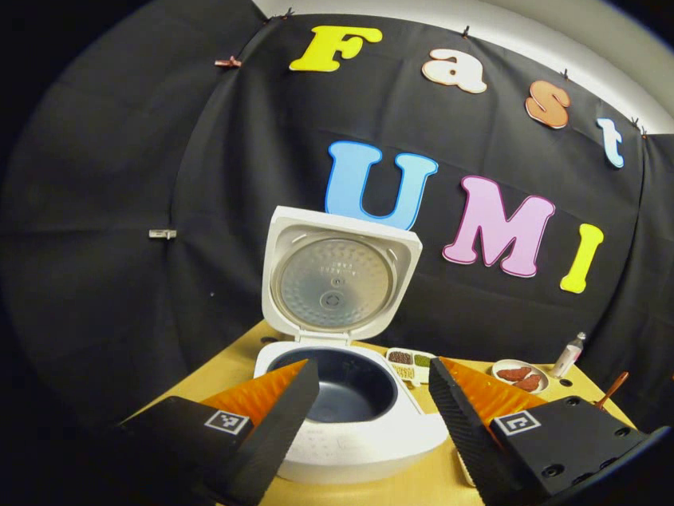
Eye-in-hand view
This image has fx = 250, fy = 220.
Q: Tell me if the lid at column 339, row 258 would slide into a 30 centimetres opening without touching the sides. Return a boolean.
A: True
